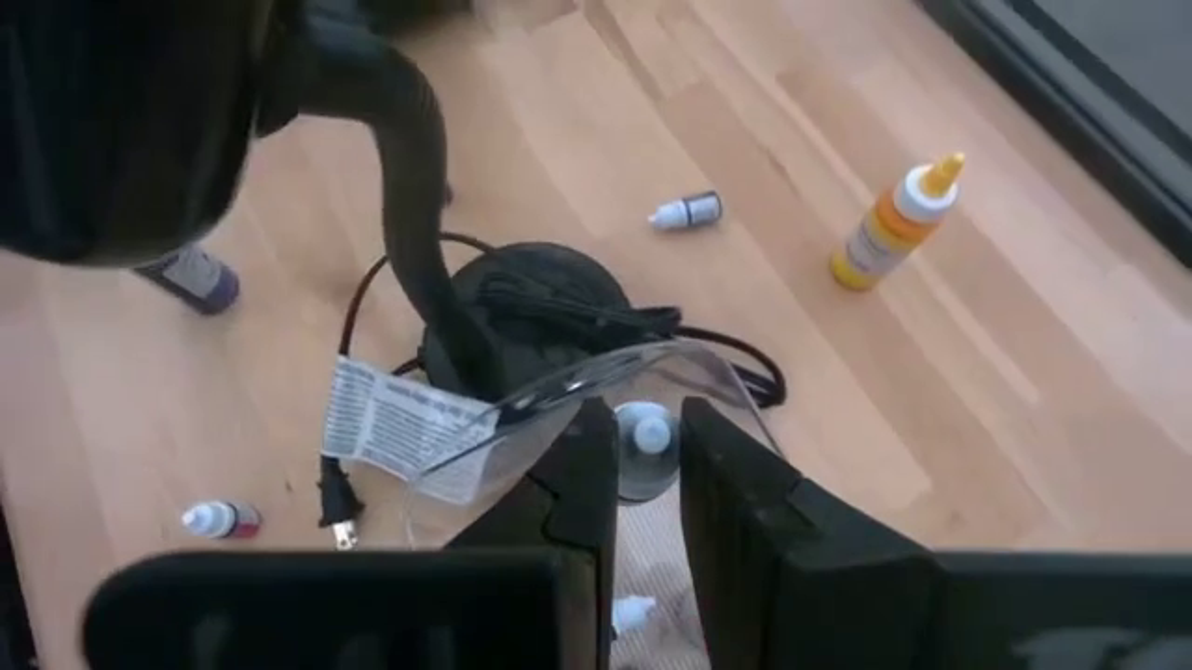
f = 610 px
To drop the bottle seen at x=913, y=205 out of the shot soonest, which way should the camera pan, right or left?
Left.
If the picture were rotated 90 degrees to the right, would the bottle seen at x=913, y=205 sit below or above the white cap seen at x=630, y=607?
Below.
